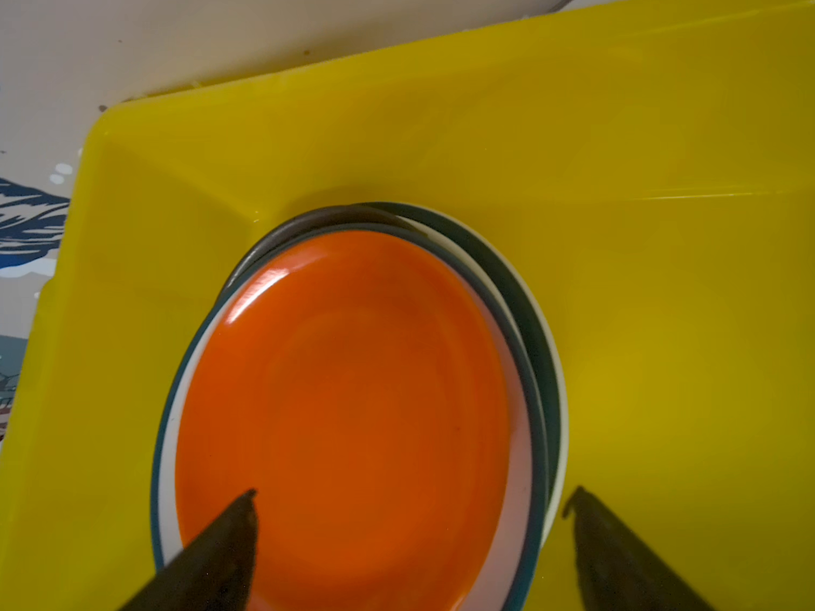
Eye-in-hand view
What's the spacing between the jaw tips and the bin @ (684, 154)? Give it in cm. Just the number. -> 15.3
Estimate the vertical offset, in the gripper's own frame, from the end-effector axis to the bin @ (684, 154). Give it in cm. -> 7.4 up
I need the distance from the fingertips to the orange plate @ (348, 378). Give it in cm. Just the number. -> 7.1
